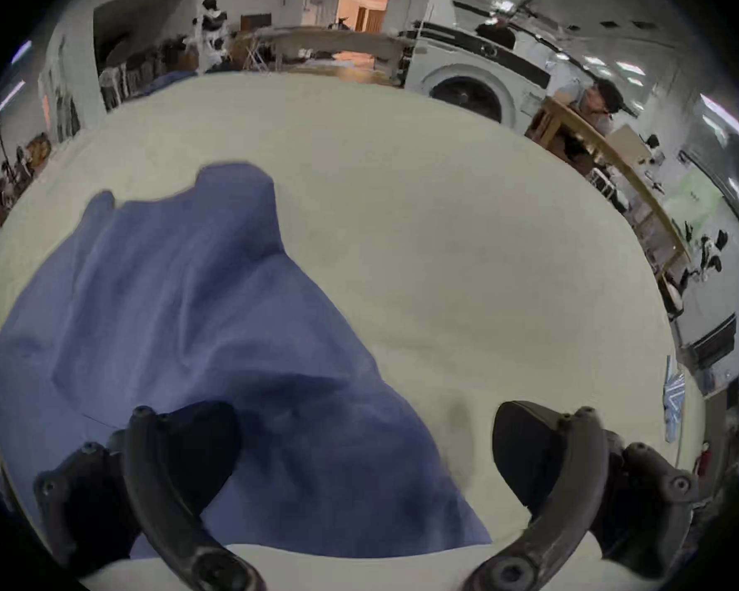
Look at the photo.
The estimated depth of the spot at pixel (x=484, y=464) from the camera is 0.100 m.
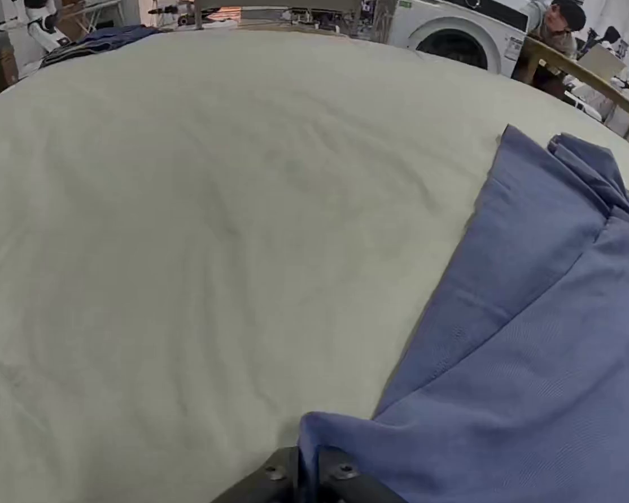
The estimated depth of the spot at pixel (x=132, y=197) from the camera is 0.187 m.
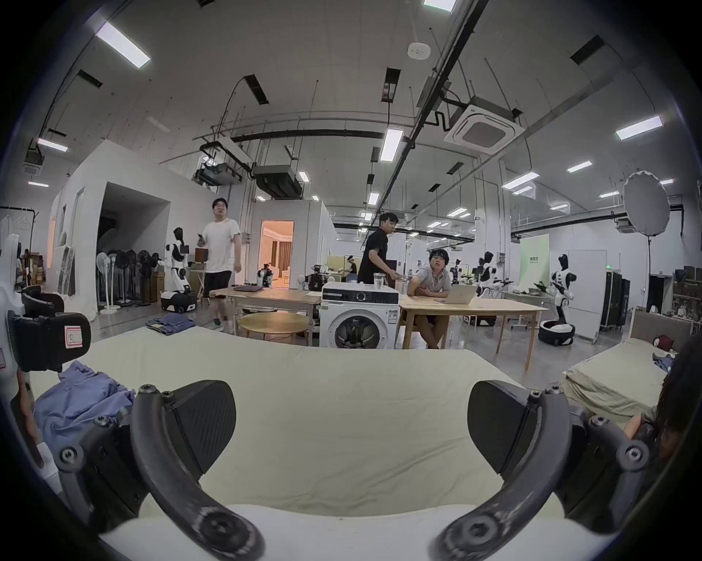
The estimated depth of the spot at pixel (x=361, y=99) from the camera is 3.735 m.
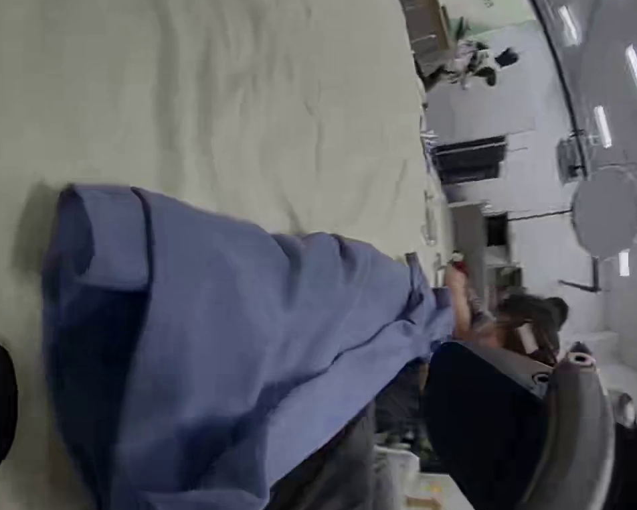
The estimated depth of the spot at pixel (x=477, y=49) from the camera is 3.671 m.
